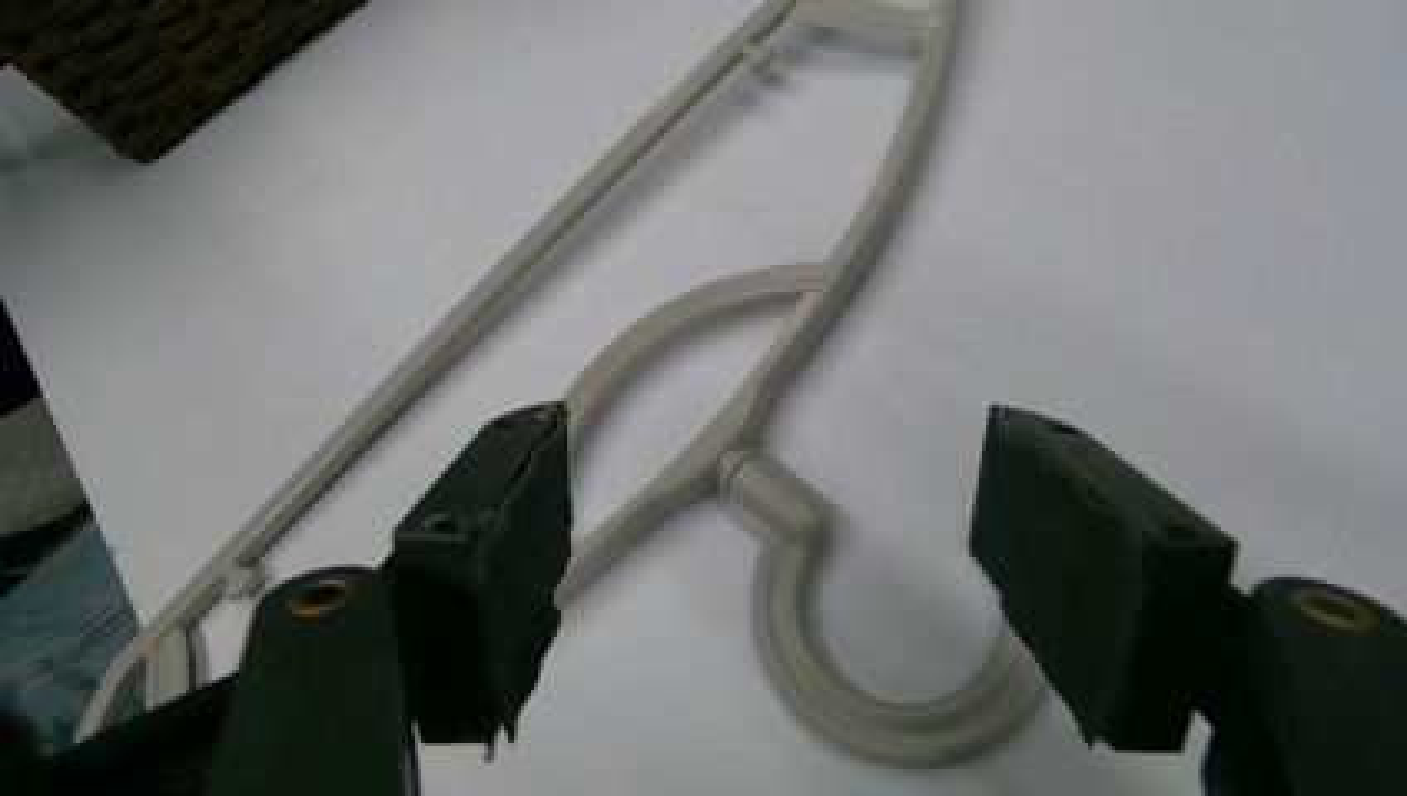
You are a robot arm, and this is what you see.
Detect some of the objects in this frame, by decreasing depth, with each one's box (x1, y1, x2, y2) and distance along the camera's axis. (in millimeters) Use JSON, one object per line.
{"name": "brown wicker basket", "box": [0, 0, 365, 163], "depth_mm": 310}
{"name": "gray plastic hanger", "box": [76, 0, 1045, 766], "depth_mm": 171}

